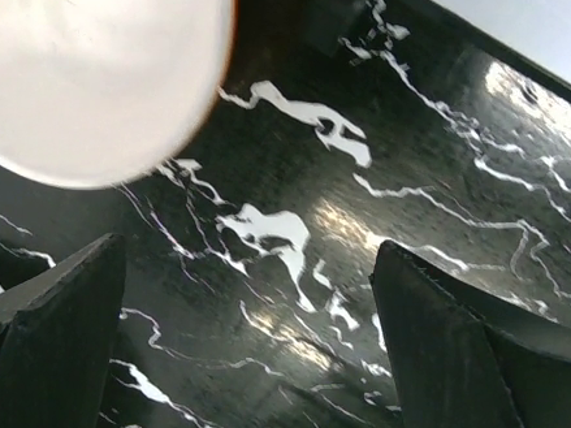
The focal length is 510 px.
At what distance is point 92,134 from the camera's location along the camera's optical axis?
0.164 metres

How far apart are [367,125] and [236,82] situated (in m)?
0.052

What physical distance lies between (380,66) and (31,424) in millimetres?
150

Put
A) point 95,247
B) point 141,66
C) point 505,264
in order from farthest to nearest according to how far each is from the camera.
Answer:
1. point 505,264
2. point 141,66
3. point 95,247

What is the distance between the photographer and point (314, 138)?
19.6cm

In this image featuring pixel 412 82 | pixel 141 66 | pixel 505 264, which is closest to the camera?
pixel 141 66

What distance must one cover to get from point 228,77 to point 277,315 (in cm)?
11.0

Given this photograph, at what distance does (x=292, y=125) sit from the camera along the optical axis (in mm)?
196

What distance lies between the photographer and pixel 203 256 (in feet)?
0.762

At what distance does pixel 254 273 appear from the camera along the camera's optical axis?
23.0cm

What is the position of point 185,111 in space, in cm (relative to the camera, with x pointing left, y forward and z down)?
(3.0, 14.9, -3.1)

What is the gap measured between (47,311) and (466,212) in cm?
15.3

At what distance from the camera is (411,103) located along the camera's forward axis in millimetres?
183

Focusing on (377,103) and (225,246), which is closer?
(377,103)

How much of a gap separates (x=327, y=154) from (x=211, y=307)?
0.096 meters

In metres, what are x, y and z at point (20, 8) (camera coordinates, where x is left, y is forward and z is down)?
(0.086, 0.155, -0.066)

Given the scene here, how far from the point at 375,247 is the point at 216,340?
9.5 cm

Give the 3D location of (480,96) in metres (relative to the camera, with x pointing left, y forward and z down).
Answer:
(-0.067, 0.177, -0.040)

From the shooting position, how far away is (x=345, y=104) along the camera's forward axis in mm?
188

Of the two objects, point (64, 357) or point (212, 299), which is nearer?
point (64, 357)

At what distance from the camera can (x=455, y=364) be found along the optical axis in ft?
0.304

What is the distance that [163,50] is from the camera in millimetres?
154

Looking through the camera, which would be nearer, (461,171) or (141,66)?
(141,66)
